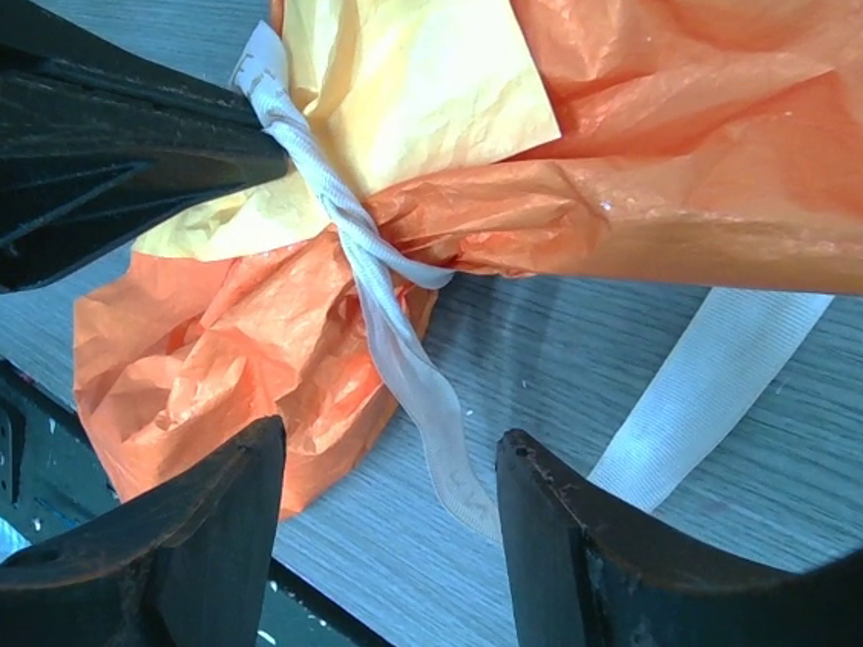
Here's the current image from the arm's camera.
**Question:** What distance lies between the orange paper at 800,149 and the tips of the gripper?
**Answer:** 0.097 meters

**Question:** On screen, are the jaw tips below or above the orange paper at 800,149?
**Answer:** below

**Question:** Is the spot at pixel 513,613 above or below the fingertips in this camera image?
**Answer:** below

